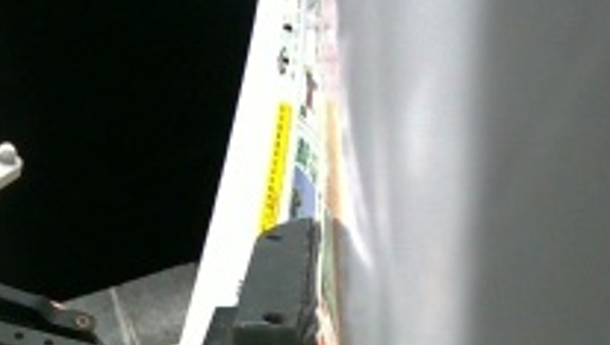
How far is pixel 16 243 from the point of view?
1.258 metres

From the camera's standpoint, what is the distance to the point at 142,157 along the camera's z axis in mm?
1304

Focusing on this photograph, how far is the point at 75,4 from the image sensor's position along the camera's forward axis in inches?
44.70

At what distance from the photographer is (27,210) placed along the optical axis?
1.241 m

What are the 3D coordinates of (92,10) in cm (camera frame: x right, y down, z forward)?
(-36.6, -27.8, 115.2)

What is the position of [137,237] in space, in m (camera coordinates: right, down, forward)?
(-0.356, 0.140, 1.369)

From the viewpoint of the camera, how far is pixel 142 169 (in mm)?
1314

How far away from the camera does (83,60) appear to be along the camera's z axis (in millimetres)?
1178

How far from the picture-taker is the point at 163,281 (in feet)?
5.304

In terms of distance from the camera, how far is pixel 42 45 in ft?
3.735

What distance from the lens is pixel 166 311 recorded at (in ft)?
4.908

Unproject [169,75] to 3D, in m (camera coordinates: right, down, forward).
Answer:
(-0.258, -0.183, 1.260)
